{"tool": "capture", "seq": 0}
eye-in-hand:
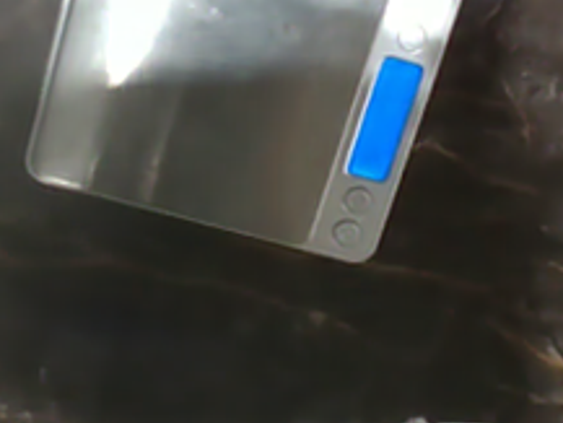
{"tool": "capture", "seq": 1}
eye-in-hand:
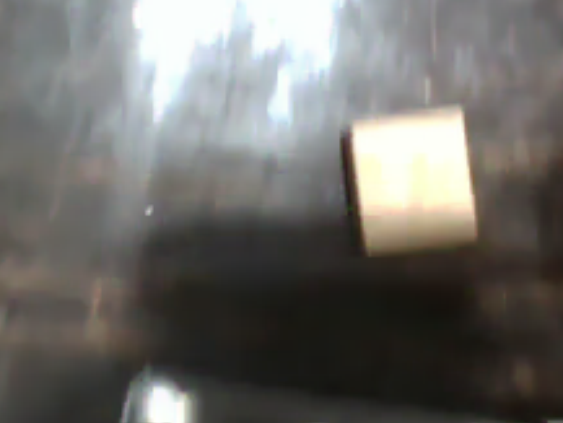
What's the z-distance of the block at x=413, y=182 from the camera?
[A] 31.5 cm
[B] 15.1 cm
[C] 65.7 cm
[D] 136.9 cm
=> [A]
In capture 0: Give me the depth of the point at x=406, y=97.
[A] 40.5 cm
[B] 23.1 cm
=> [A]
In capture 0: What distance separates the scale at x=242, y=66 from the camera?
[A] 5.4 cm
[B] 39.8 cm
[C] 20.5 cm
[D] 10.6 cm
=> [B]
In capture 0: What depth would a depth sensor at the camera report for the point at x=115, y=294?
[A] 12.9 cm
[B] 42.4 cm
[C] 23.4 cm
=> [B]
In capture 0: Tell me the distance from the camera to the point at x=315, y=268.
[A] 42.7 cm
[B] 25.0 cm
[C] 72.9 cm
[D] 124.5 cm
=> [A]
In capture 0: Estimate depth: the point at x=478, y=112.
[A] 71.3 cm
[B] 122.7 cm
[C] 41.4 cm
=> [C]
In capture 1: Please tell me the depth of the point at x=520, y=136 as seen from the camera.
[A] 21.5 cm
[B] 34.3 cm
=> [B]
